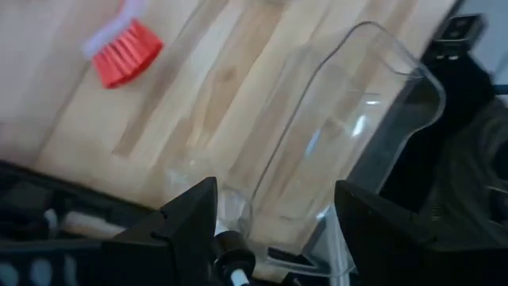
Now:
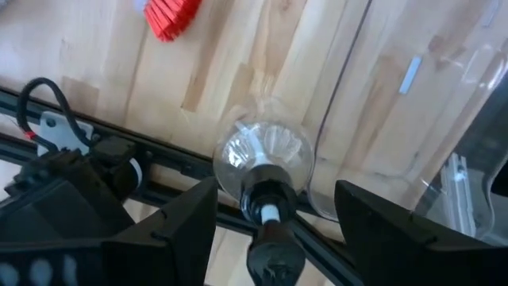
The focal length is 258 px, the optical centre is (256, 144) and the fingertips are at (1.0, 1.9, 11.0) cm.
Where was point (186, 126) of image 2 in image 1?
[114, 172]
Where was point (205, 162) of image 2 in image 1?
[136, 209]
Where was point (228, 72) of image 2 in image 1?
[168, 125]
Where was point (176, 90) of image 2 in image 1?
[109, 135]
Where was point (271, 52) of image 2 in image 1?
[210, 113]
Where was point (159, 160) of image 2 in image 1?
[79, 208]
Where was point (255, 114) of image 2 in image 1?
[188, 164]
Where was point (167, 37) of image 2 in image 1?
[112, 86]
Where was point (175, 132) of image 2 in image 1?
[100, 177]
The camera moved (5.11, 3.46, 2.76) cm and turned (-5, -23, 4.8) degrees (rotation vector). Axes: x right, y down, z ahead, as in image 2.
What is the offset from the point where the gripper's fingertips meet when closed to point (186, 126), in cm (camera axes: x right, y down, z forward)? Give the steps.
In image 1: (114, 172)
Lens distortion: small
With the camera's turn undone = (114, 172) rotated by (5, 23, -4.8) degrees = (232, 153)
Disparity in x = 232 - 186 = 46 px
Pixels from centre = 232 - 256 = -24 px
Depth = (focal length × move right - pixels from centre × move ahead) / disparity = (258 × 5.11 - (-24) × 2.76) / 46 = (1318.38 - (-66.24)) / 46 = 1384.62 / 46 = 30.1 cm
Right of the camera = (x - centre x) × depth / focal length = (186 - 256) × 30.1 / 258 = -8.2 cm
Down from the camera = (y - centre y) × depth / focal length = (126 - 144) × 30.1 / 258 = -2.1 cm
Offset = (right, down, depth) - fingertips = (-8.2, -2.1, 30.1) - (1.0, 1.9, 11.0) = (-9.2, -4.0, 19.1) cm
Between the fingers? no
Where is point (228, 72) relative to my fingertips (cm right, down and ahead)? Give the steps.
In image 1: (168, 125)
Lens distortion: small
With the camera's turn undone = (168, 125) rotated by (5, 23, -4.8) degrees = (272, 106)
Disparity in x = 272 - 228 = 44 px
Pixels from centre = 272 - 256 = 16 px
Depth = (focal length × move right - pixels from centre × move ahead) / disparity = (258 × 5.11 - 16 × 2.76) / 44 = (1318.38 - 44.16) / 44 = 1274.22 / 44 = 29.0 cm
Right of the camera = (x - centre x) × depth / focal length = (228 - 256) × 29.0 / 258 = -3.1 cm
Down from the camera = (y - centre y) × depth / focal length = (72 - 144) × 29.0 / 258 = -8.1 cm
Offset = (right, down, depth) - fingertips = (-3.1, -8.1, 29.0) - (1.0, 1.9, 11.0) = (-4.1, -10.0, 18.0) cm
Between the fingers? no
